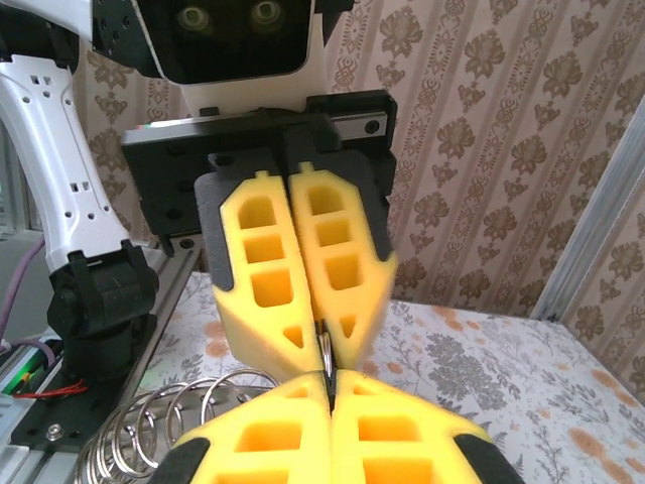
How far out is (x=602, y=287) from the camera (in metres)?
0.73

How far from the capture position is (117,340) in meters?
0.39

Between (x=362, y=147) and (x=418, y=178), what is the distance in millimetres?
569

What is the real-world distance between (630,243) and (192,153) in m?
0.81

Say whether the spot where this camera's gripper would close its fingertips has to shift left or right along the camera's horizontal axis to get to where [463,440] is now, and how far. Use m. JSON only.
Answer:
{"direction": "right", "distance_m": 0.020}

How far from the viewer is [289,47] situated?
0.376 feet

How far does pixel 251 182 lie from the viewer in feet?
0.40

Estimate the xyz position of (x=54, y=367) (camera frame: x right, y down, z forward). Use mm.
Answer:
(-297, 138, 427)

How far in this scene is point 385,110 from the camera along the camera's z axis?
0.500ft

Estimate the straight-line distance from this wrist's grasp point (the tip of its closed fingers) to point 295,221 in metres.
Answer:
0.05

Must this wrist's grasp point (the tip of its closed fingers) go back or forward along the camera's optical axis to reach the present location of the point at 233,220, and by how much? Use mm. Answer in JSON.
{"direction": "forward", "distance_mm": 22}

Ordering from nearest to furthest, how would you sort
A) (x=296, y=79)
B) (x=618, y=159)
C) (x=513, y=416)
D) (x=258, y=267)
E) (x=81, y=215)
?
1. (x=258, y=267)
2. (x=296, y=79)
3. (x=81, y=215)
4. (x=513, y=416)
5. (x=618, y=159)

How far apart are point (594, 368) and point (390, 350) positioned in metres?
0.36

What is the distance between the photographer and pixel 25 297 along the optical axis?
517 mm

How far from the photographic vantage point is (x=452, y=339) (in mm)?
636

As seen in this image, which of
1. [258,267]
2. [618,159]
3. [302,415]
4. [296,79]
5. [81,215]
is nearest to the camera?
[302,415]

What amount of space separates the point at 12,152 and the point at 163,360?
1.423 ft

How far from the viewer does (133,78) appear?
59.5cm

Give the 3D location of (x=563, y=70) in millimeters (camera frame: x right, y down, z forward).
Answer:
(392, -282, 639)

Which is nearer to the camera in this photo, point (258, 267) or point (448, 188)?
point (258, 267)

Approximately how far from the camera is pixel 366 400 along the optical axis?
74mm

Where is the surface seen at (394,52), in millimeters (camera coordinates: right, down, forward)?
(108, -295, 612)

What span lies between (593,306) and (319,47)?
82.8cm

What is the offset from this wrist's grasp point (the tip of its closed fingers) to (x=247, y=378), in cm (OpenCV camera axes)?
(-9.4, 12.8, 37.5)

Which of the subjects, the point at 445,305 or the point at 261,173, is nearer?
the point at 261,173

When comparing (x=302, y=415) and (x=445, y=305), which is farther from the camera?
(x=445, y=305)

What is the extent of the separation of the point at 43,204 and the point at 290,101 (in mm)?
316
